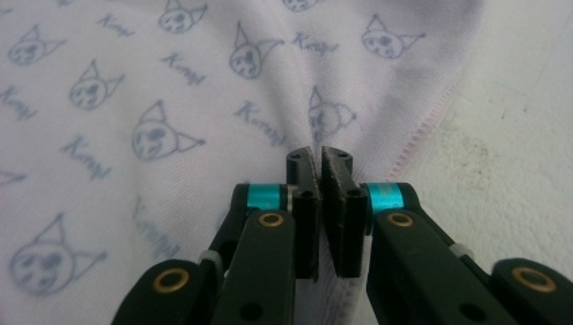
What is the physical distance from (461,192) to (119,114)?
142mm

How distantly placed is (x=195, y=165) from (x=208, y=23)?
3.43 inches

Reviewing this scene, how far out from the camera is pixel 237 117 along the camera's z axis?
0.394 feet

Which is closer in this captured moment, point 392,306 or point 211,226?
point 392,306

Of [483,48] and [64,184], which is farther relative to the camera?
[483,48]

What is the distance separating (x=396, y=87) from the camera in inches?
4.72

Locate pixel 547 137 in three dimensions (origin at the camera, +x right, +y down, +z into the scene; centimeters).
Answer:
(10.5, -1.0, 11.7)

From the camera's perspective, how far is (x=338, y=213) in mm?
79

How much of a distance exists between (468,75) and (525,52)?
3.2cm

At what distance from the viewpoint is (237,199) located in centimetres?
8.4

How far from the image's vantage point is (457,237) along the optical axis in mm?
103

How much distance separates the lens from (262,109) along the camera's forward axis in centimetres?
12.1

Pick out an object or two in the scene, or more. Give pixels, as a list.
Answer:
- garment [319, 165]

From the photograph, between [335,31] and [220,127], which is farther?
[335,31]

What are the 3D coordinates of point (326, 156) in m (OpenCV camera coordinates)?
(0.013, -0.002, 0.096)

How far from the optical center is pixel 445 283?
5.3cm

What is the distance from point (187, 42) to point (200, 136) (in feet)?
0.20

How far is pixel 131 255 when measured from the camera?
0.09 metres
